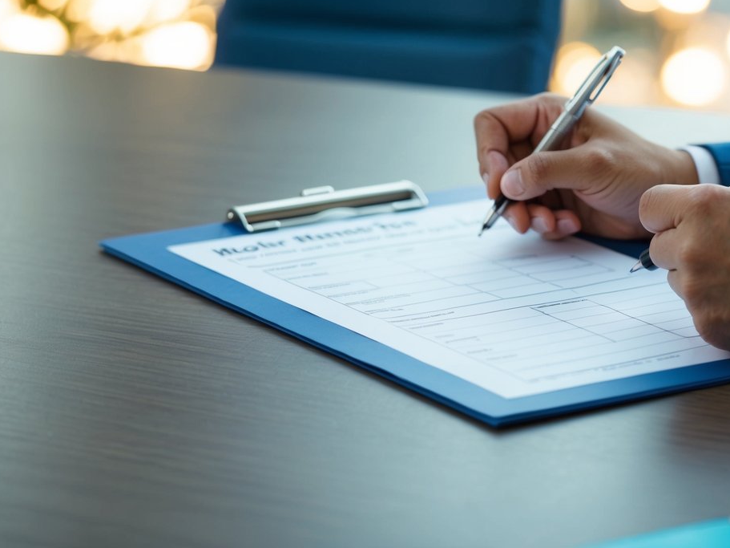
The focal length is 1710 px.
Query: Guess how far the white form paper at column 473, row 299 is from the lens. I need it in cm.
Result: 77.3 cm
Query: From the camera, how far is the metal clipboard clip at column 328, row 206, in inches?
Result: 36.3 in
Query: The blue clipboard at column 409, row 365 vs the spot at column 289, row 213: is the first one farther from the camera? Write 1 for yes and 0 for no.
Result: 0
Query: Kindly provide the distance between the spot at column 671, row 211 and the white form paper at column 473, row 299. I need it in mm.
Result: 102 mm
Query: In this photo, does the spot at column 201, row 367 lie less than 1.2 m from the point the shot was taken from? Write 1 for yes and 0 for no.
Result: 1
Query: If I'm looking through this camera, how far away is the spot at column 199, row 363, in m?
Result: 0.704 m
